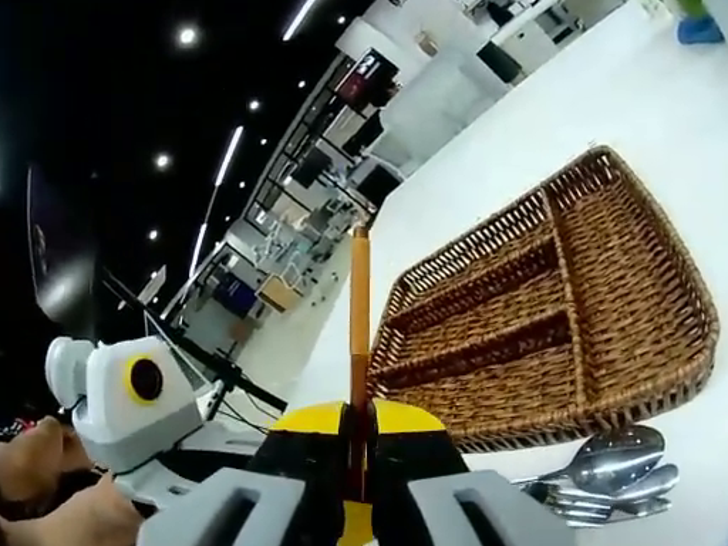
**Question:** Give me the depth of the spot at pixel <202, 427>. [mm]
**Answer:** It's roughly 152 mm from the lens.

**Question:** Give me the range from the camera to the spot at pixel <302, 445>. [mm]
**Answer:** 77 mm or so.

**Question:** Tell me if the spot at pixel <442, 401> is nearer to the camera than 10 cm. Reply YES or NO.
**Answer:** NO

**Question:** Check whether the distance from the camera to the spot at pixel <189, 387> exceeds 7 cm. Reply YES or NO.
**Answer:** YES

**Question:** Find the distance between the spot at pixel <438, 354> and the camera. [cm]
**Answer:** Approximately 28 cm.

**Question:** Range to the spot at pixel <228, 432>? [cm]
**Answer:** Roughly 15 cm.

